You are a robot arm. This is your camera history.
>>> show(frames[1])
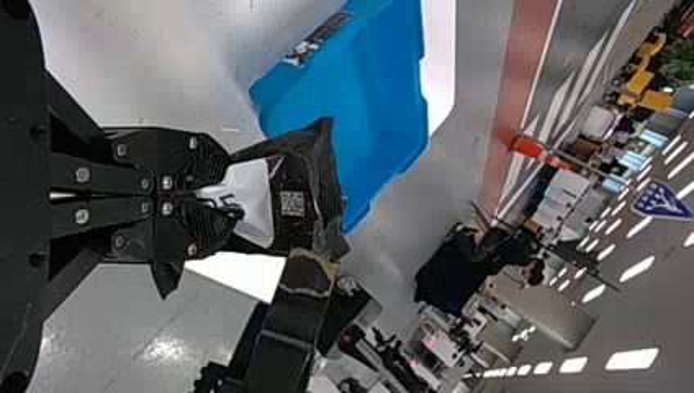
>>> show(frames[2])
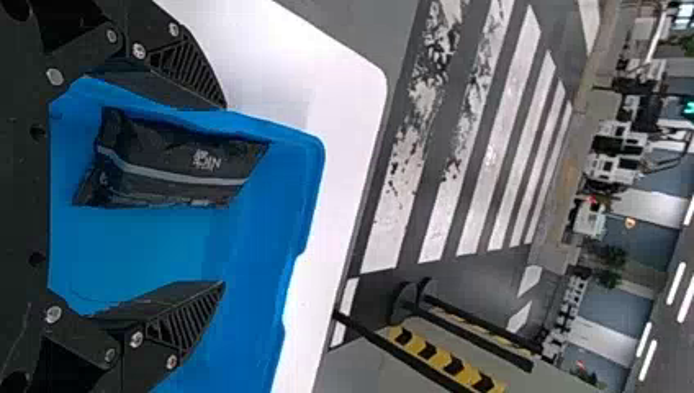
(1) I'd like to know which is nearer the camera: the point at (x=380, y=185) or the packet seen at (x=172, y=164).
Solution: The packet seen at (x=172, y=164).
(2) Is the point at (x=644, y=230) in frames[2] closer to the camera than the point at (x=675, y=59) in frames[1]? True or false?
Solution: False.
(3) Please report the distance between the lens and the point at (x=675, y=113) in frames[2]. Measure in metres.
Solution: About 6.4 m.
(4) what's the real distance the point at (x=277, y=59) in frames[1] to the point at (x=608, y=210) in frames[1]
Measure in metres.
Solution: About 9.5 m.
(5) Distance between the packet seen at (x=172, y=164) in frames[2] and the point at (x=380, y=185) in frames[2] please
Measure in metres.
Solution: About 1.7 m.
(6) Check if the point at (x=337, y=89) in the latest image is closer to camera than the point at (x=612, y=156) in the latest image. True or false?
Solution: True.
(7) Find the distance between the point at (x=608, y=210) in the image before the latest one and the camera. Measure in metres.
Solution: About 7.8 m.
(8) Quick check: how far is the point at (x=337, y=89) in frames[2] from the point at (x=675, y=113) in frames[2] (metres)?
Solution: About 8.5 m.
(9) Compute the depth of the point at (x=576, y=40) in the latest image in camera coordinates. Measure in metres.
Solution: About 4.5 m.
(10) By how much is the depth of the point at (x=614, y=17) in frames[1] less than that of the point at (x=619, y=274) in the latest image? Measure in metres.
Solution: 3.9 m.
